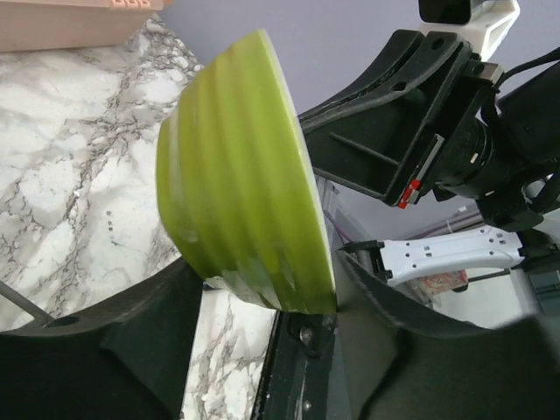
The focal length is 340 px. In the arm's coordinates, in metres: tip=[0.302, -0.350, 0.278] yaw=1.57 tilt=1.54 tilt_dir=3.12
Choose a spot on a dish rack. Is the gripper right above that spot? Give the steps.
Dish rack: at (31, 24)
Going straight down, the gripper lands at: (58, 364)
Offset right in the picture ~ -0.153 m
Offset up in the picture ~ 0.276 m
Picture right, in the arm's axes = (cos(yaw), sin(yaw)) = (cos(1.57), sin(1.57)) = (0.001, 1.000)
Picture up, in the arm's axes = (-sin(yaw), cos(yaw)) = (-1.000, 0.001)
Move = offset right * picture right + offset up * picture up = -0.153 * (0.001, 1.000) + 0.276 * (-1.000, 0.001) = (-0.276, -0.153) m
Goal = tip + move = (0.302, -0.350) + (-0.276, -0.153) = (0.026, -0.503) m
Distance to move = sqrt((-0.276)**2 + (-0.153)**2) = 0.316 m
Lined up (within 0.02 m)? 0.316 >= 0.02, so no
